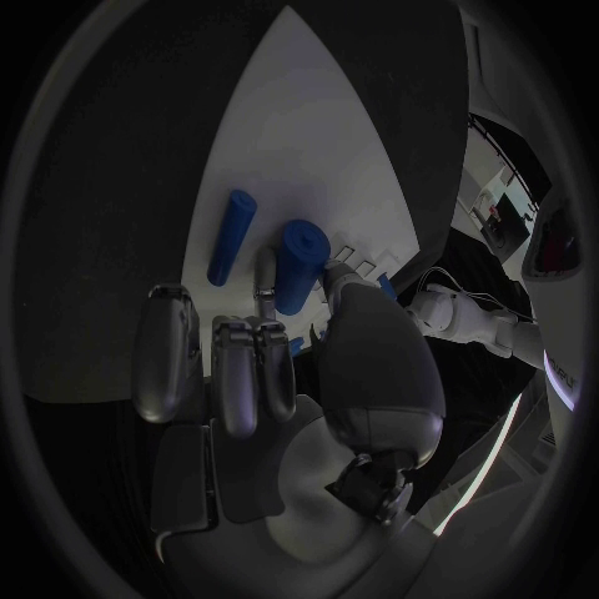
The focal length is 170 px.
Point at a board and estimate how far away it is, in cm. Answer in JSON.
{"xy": [312, 139], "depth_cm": 7.1}
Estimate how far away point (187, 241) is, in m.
0.085
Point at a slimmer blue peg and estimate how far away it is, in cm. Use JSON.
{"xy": [230, 233], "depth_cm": 7.7}
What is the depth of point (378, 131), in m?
0.079
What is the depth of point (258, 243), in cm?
11.1
